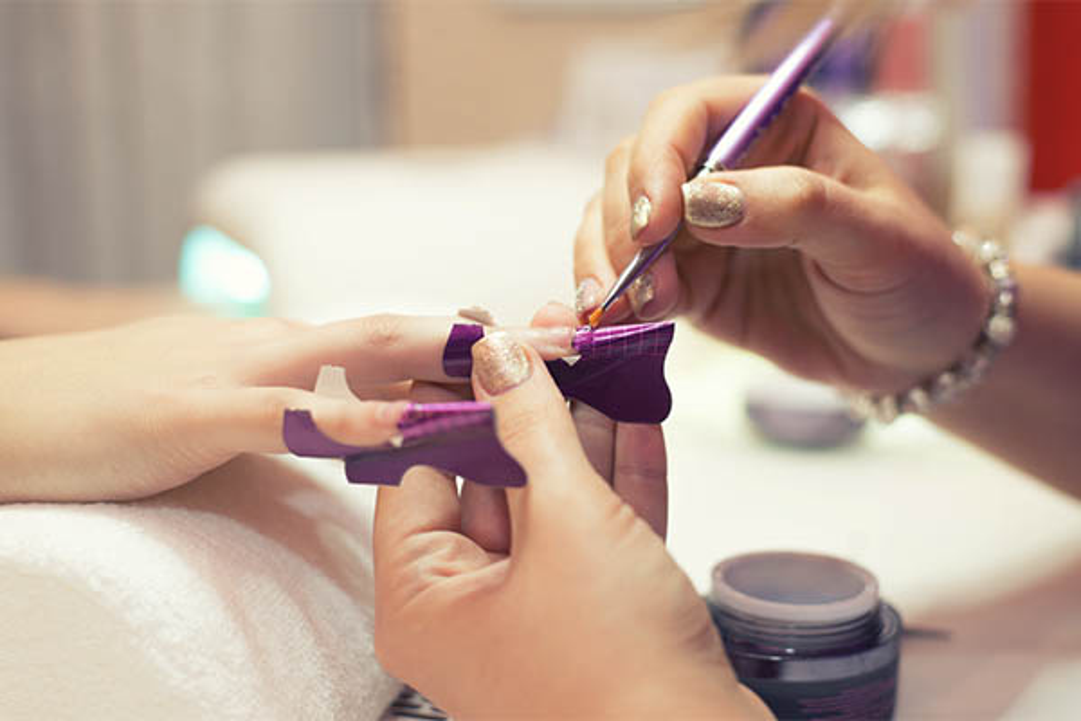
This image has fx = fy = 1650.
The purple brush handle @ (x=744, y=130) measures 8 mm across.
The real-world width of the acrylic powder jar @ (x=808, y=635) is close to 55 mm.
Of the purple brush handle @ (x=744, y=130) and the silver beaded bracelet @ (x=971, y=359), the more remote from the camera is the silver beaded bracelet.
